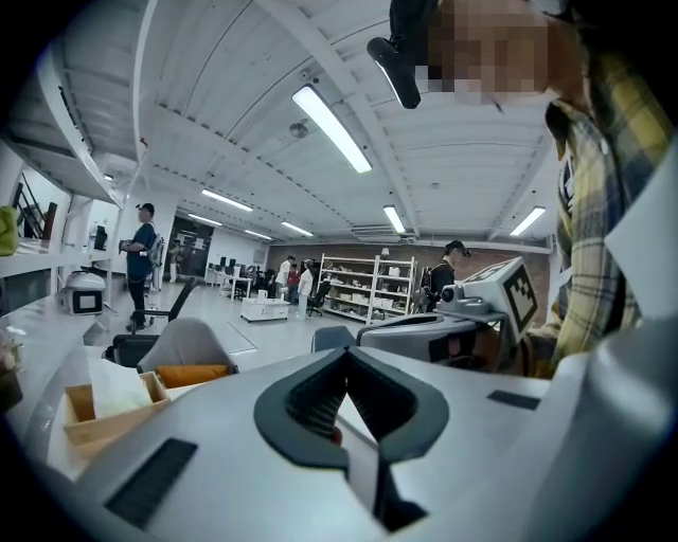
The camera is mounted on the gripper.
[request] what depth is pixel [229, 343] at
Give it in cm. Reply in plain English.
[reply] Estimated at 199 centimetres.
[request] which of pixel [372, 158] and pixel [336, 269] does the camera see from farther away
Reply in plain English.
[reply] Pixel [336, 269], by depth.
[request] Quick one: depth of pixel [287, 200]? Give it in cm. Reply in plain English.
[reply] That's 361 centimetres.
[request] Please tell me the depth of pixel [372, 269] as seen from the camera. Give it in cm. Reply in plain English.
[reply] Roughly 471 centimetres from the viewpoint.
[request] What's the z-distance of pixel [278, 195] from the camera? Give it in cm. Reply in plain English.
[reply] The depth is 341 centimetres.
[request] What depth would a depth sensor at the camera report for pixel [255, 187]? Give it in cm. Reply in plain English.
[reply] Depth: 315 centimetres.
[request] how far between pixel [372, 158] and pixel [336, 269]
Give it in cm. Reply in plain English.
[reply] Roughly 345 centimetres in a straight line.
